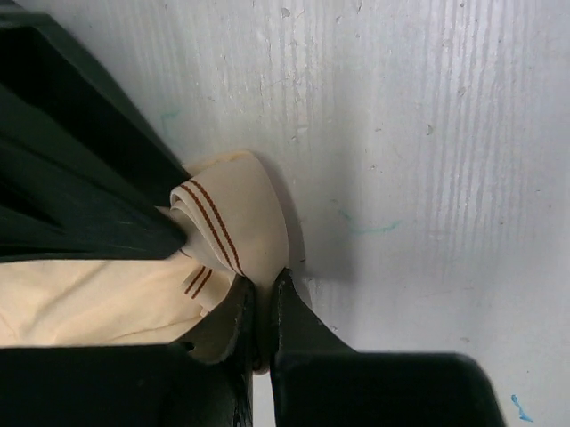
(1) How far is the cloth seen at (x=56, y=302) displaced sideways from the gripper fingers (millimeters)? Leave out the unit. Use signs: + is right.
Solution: -117
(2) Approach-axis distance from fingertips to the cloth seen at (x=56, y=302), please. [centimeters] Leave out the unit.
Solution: 0.8
